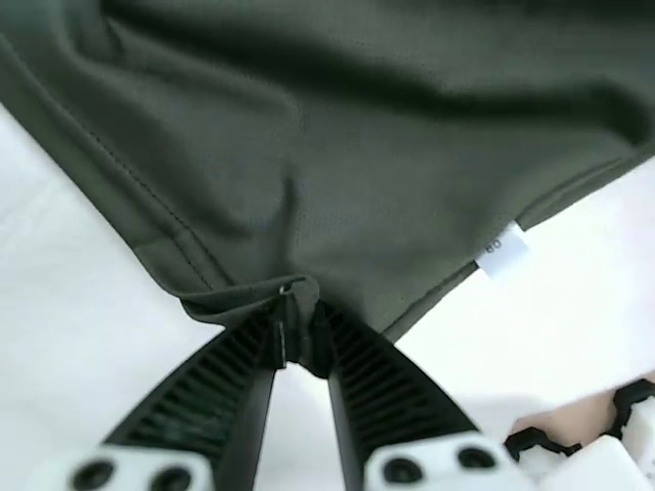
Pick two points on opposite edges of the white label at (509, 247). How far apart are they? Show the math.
True size ~ 2.1 cm
Endpoints: (485, 272), (524, 233)
Apparent size = sqrt((524 - 485)**2 + (272 - 233)**2) = 55 px
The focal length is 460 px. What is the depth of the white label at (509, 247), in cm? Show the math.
Distance = focal length * true size / apparent size = 460 * 2.1 / 55 = 17.6 cm
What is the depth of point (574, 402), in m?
0.21
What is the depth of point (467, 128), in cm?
15.6
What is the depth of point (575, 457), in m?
0.21
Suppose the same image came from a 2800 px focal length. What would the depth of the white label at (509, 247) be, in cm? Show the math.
Distance = focal length * true size / apparent size = 2800 * 2.1 / 55 = 106.9 cm
